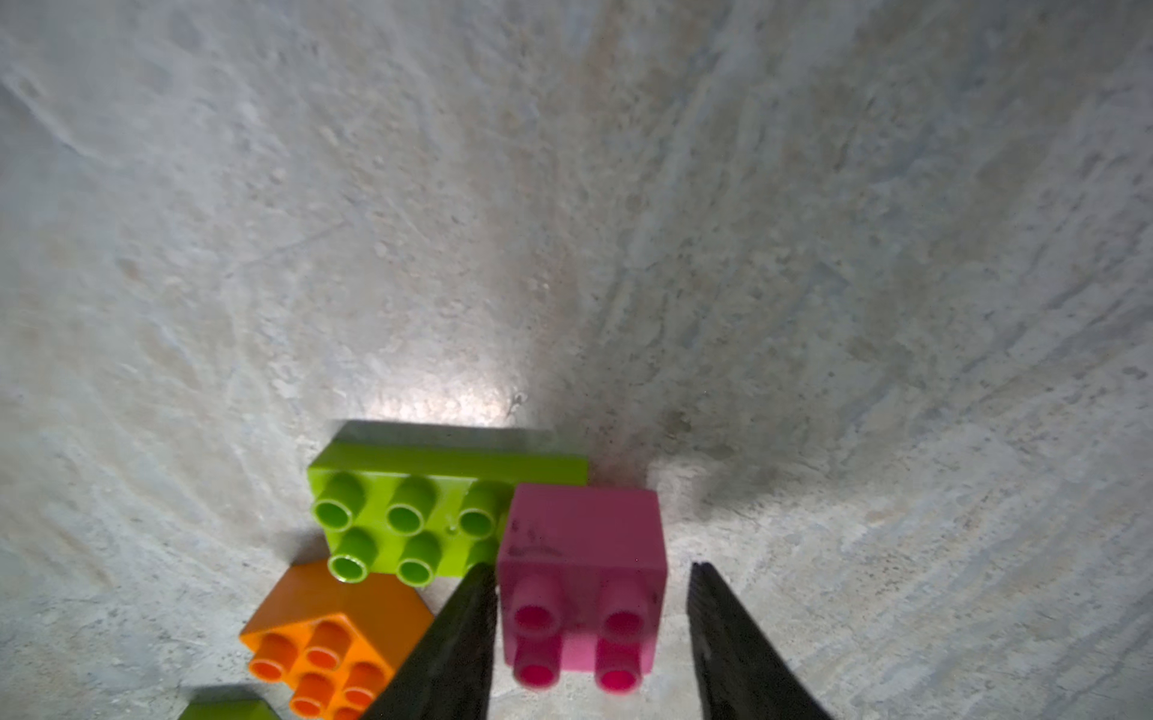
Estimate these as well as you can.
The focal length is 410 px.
Query: If a flashlight at the pink brick @ column 582, row 568 were aimed straight at the orange brick @ column 330, row 636, which way across the photo would its beam point, right or left?
(A) left
(B) right
Result: A
Query: From the camera's view, to catch the orange brick @ column 330, row 636 before it topples sideways into the pink brick @ column 582, row 568, put the support on its left or right side?
(A) left
(B) right
Result: B
